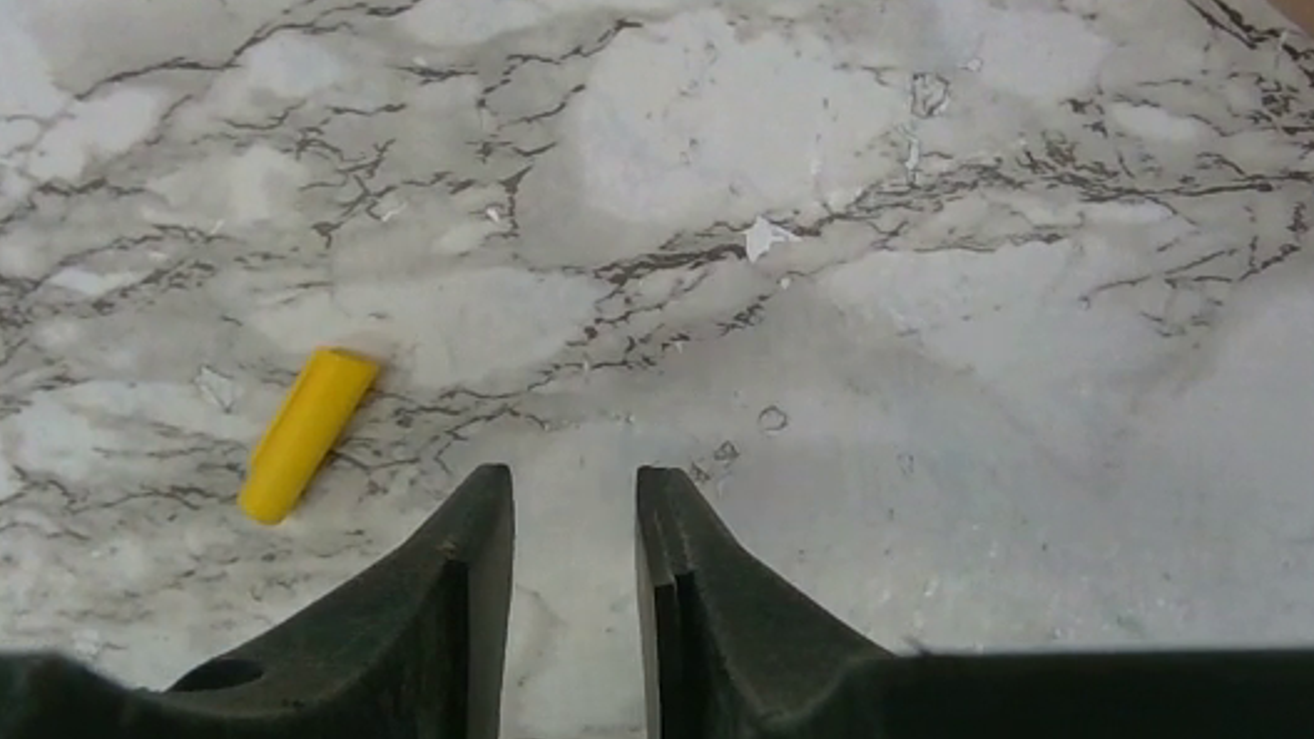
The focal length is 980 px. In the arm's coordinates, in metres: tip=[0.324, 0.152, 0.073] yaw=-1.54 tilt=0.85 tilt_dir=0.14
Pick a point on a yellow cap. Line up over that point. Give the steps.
Yellow cap: at (334, 379)
Going straight down, the gripper lands at: (618, 440)
Error right in the picture ≈ -0.058 m
Error up in the picture ≈ 0.014 m
Picture right, in the arm's axes = (cos(yaw), sin(yaw)) = (cos(-1.54), sin(-1.54)) = (0.031, -1.000)
Picture up, in the arm's axes = (-sin(yaw), cos(yaw)) = (1.000, 0.031)
Move = error right × picture right + error up × picture up = -0.058 × (0.031, -1.000) + 0.014 × (1.000, 0.031) = (0.012, 0.058) m
Goal = tip + move = (0.324, 0.152) + (0.012, 0.058) = (0.336, 0.210) m
Distance to move = √(0.012² + 0.058²) = 0.059 m
Lined up before the move (within 0.02 m)? 0.059 ≥ 0.02, so no
